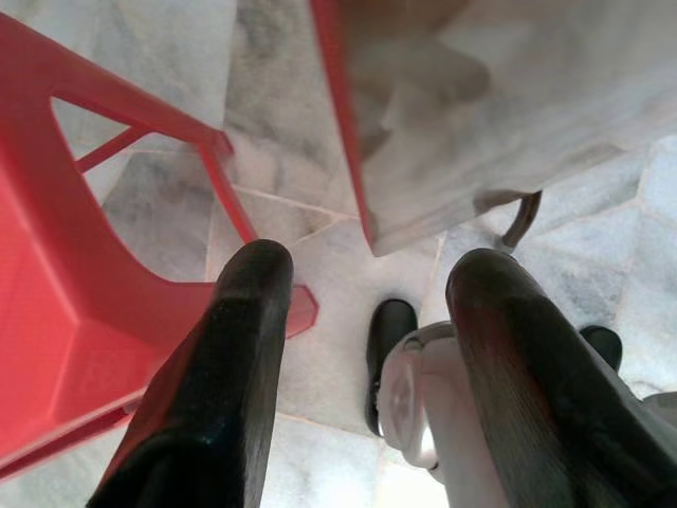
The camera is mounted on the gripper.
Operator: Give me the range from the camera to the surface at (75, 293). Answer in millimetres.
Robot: About 214 millimeters
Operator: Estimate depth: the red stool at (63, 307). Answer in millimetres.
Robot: About 206 millimeters
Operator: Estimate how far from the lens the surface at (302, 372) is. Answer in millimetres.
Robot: About 637 millimeters
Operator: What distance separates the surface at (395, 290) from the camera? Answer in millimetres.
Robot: About 634 millimeters
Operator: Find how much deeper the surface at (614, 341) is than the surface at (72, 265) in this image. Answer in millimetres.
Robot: About 389 millimeters
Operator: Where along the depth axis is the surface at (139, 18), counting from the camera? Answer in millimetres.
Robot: About 671 millimeters
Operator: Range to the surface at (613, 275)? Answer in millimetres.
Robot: About 621 millimeters
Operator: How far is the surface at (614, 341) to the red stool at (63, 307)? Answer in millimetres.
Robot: About 668 millimeters
